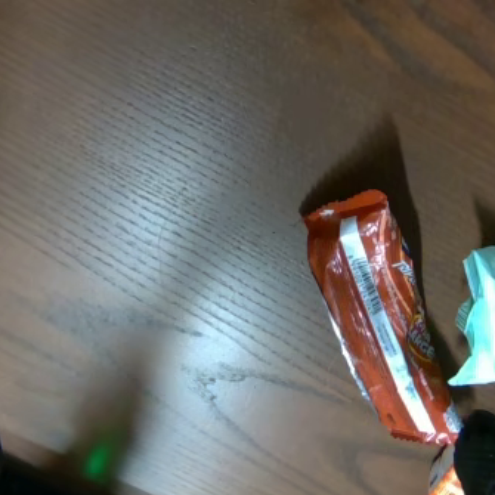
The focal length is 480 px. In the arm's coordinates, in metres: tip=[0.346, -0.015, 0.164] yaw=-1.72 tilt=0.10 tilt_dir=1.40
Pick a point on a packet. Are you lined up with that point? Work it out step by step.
Packet: at (361, 263)
Where the gripper would land: (259, 185)
Offset right in the image ≈ 0.052 m
Offset up in the image ≈ -0.030 m
Image right, in the arm's axes = (cos(yaw), sin(yaw)) = (cos(-1.72), sin(-1.72)) = (-0.149, -0.989)
Image up, in the arm's axes = (-sin(yaw), cos(yaw)) = (0.989, -0.149)
Move = offset right × image right + offset up × image up = 0.052 × (-0.149, -0.989) + (-0.030) × (0.989, -0.149) = (-0.037, -0.047) m
Target = tip + move = (0.346, -0.015) + (-0.037, -0.047) = (0.309, -0.062) m
Distance to move = √((-0.037)² + (-0.047)²) = 0.060 m
Lined up (within 0.02 m)? 0.060 ≥ 0.02, so no
